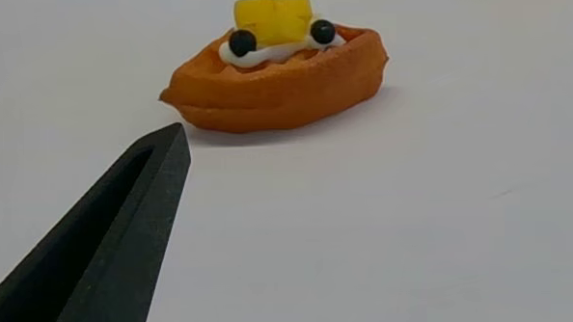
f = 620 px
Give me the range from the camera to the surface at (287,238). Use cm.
Its depth is about 29.5 cm.
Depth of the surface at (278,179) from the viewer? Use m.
The camera is 0.326 m from the surface at (278,179).
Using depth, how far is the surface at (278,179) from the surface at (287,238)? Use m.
Around 0.041 m.
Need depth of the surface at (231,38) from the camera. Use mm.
About 342 mm.
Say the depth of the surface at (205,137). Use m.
Somewhere near 0.361 m.
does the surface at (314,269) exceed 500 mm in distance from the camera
no
